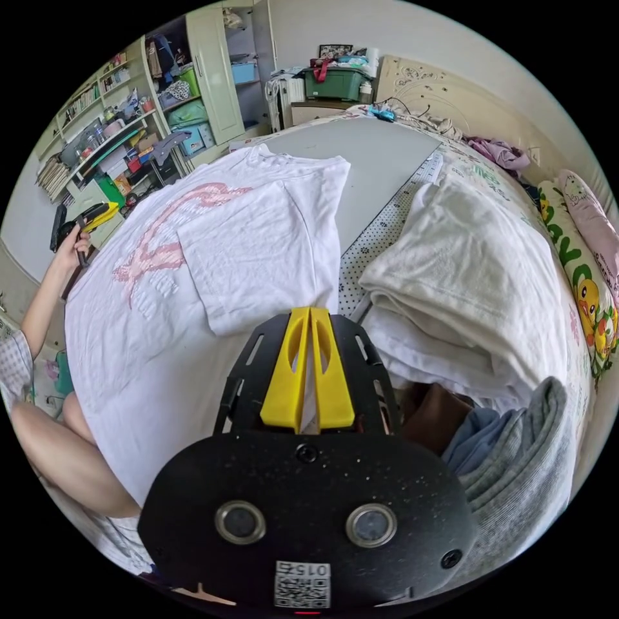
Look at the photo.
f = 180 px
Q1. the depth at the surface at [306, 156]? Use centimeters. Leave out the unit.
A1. 32

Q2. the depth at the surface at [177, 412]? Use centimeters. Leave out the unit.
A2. 13

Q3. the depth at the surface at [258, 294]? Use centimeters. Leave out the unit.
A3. 18

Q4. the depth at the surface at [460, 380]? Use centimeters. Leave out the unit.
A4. 12

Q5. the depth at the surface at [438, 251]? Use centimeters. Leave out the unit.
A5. 14

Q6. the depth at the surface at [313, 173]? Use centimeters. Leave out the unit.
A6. 27

